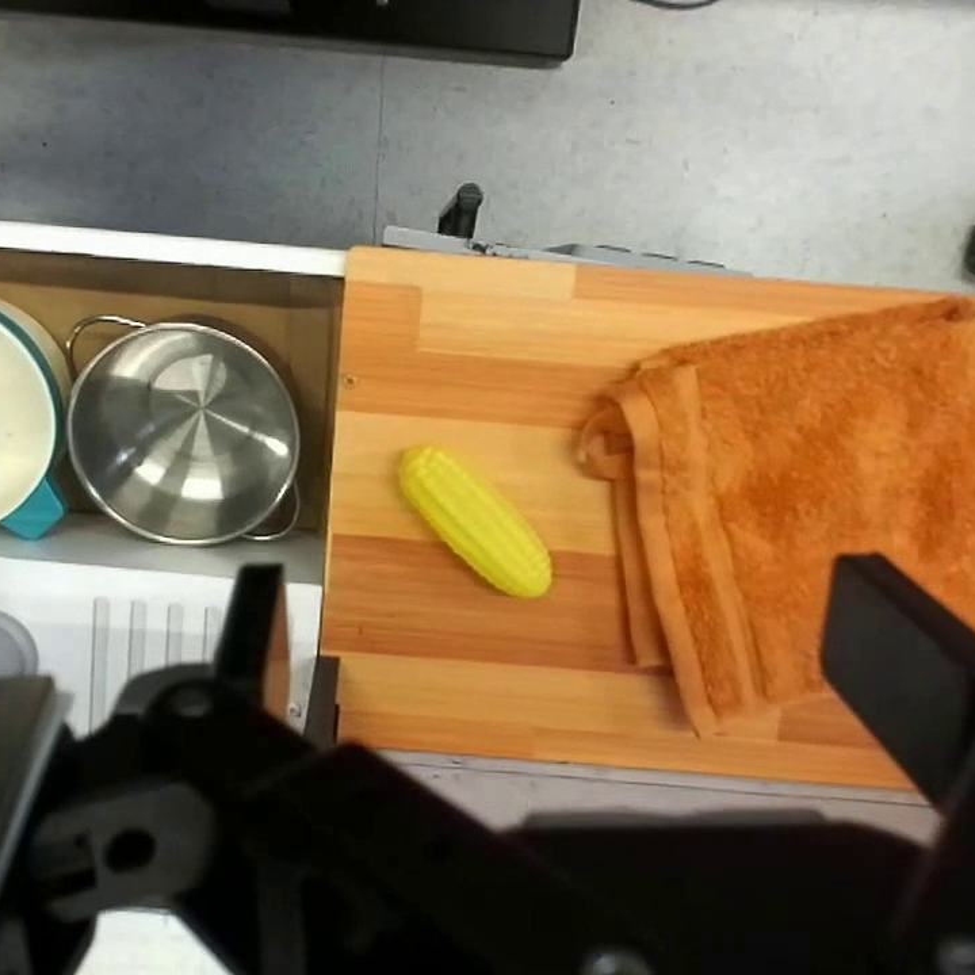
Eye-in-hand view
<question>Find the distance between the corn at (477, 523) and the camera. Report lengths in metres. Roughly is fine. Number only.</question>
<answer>0.46</answer>
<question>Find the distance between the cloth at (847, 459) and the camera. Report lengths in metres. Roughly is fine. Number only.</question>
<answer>0.46</answer>
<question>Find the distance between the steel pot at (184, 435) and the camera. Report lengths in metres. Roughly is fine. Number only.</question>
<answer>0.54</answer>
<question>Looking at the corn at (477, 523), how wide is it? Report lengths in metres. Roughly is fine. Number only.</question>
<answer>0.04</answer>
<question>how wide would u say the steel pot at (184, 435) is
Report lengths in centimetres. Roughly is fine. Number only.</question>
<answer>12</answer>
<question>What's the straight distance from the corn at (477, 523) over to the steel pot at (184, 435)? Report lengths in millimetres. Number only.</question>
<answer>178</answer>
